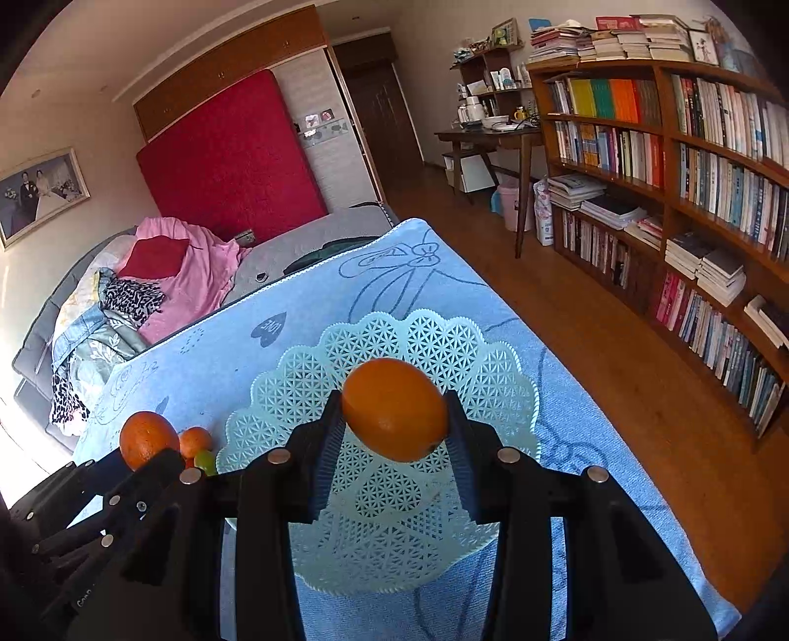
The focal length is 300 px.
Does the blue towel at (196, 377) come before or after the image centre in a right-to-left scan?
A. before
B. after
B
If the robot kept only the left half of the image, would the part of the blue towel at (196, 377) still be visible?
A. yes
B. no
A
